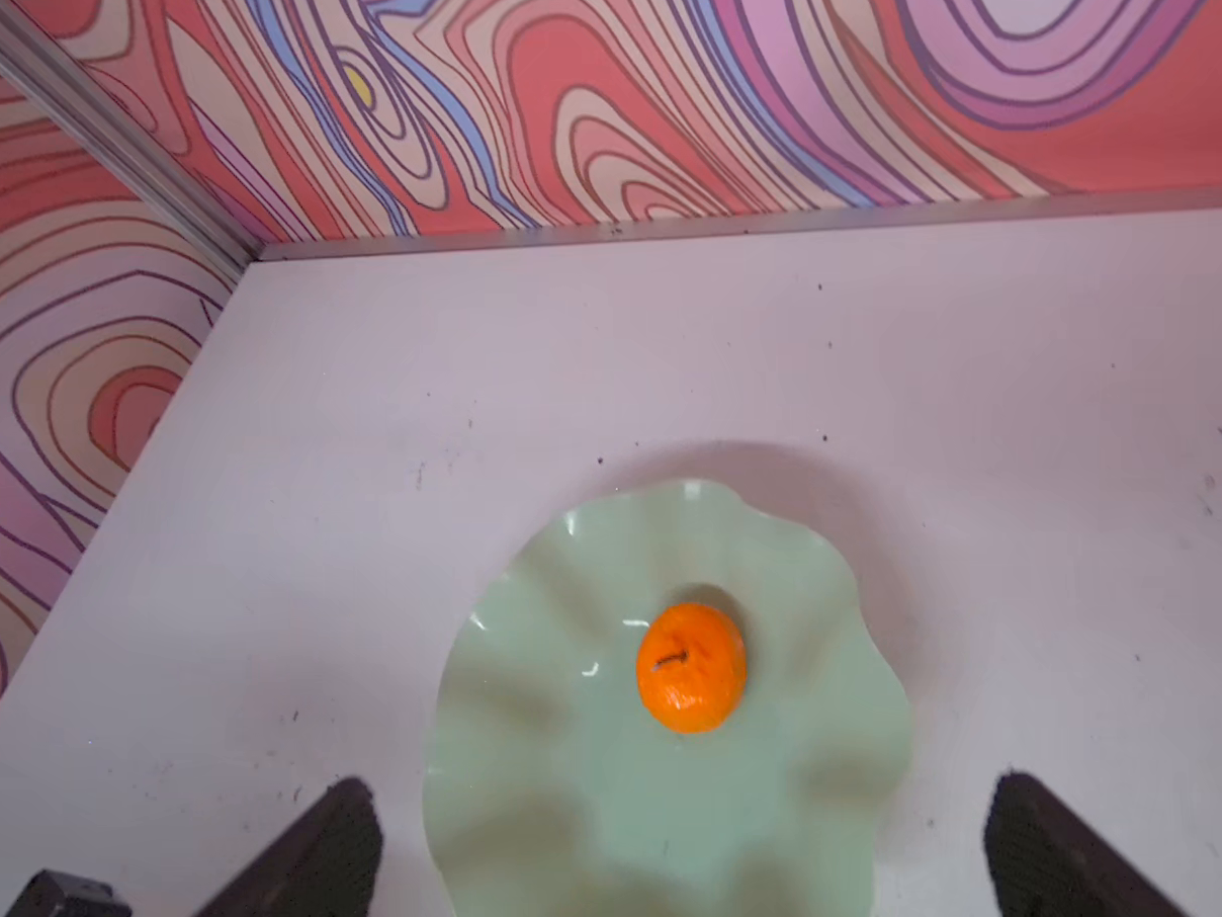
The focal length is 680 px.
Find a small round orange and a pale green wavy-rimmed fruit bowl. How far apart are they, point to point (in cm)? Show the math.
Small round orange: at (692, 664), depth ≈ 33.6 cm
Pale green wavy-rimmed fruit bowl: at (560, 871), depth ≈ 33.4 cm
Gap in the image plane ≈ 11.4 cm
Depth gap = 33.6 − 33.4 = 0.2 cm
Distance = √(gap in the image plane² + depth gap²) = √(11.4² + 0.2²) = 11.4 cm
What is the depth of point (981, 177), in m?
0.486
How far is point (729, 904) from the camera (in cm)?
31.2
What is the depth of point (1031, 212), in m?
0.469
